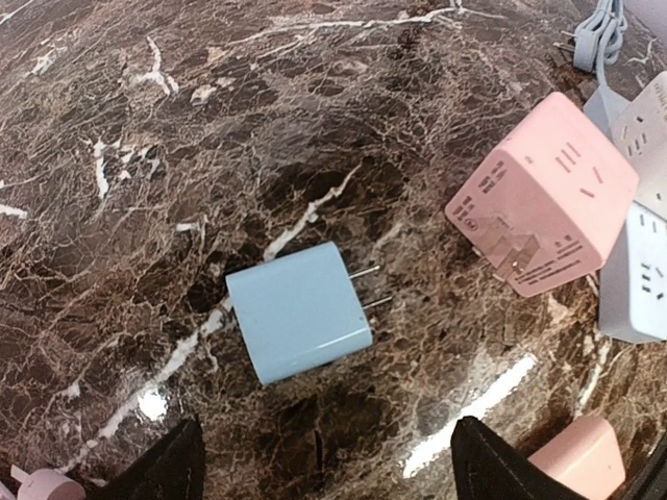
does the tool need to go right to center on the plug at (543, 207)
Yes.
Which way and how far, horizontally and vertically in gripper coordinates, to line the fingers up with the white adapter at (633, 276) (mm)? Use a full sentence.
The in-plane displacement from the gripper axis to the white adapter at (633, 276) amounts to 153 millimeters right and 21 millimeters up.
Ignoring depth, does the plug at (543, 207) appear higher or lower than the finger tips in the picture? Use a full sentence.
The plug at (543, 207) is higher in the picture.
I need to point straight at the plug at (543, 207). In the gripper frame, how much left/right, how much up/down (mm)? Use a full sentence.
To center the plug at (543, 207) on the tool axis, the gripper moves 75 millimeters right and 56 millimeters up.
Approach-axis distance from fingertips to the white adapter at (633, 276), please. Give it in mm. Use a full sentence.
The forward offset of the white adapter at (633, 276) from the gripper's fingertips along the approach axis is 55 millimeters.
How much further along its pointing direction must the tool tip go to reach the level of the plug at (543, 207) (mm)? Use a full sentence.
Only counting the approach direction, the plug at (543, 207) is forward of the fingertip plane by 46 millimeters.
